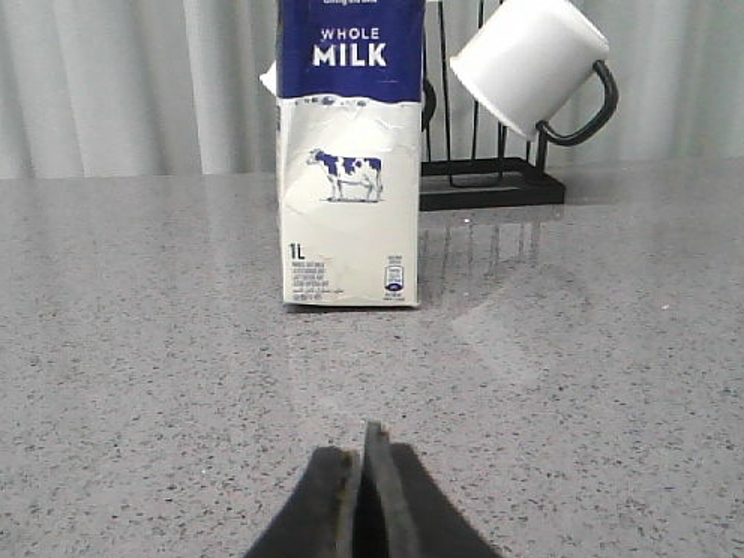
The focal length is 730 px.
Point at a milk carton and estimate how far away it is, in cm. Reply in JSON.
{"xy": [348, 53], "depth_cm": 35.5}
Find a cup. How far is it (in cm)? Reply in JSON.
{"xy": [539, 48], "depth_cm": 53.1}
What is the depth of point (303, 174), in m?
0.378
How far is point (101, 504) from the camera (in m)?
0.256
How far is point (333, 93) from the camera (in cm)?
36.3
